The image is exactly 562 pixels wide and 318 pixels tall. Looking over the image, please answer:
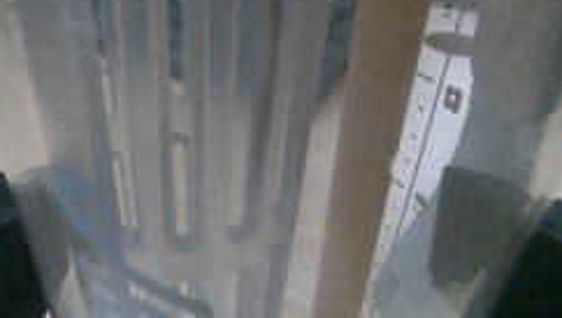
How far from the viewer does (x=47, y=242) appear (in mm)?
77

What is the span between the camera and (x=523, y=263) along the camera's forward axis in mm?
81

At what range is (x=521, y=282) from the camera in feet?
0.266

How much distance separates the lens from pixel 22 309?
0.073 meters

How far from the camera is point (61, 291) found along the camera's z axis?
0.265ft

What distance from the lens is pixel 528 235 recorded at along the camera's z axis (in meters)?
0.080

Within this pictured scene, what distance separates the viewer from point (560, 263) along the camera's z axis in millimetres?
75

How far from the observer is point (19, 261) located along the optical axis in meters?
0.073

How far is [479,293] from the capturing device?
0.087 m
